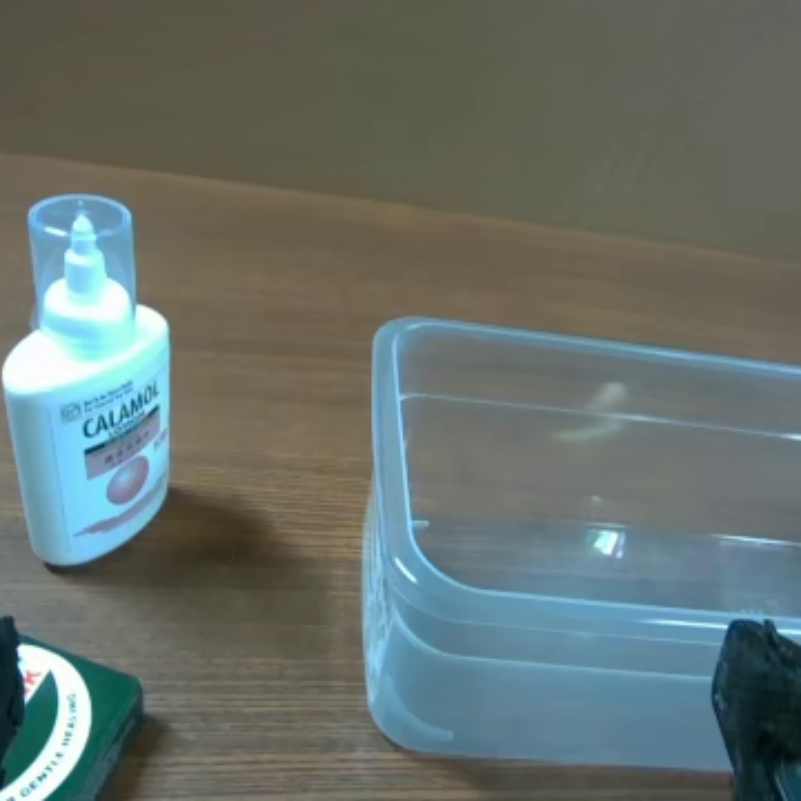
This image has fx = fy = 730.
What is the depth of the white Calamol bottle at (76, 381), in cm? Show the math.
Physical size ≈ 5.5 cm
Edge pixels: (3, 381), (167, 381)
Apparent size = 167 − 3 = 164 px
Depth = focal length × physical size ÷ apparent size = 730 × 5.5 ÷ 164 = 24.5 cm
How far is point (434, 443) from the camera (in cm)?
29.8
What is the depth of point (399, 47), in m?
0.53
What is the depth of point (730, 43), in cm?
53.1
